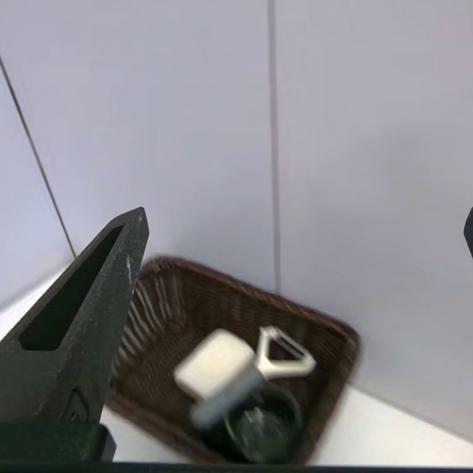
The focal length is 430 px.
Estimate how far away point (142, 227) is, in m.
0.118
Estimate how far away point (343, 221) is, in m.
0.396
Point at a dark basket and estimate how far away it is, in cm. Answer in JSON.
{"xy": [193, 301], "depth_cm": 56.6}
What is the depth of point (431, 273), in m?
0.375
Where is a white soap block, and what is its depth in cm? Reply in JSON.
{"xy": [222, 355], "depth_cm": 52.2}
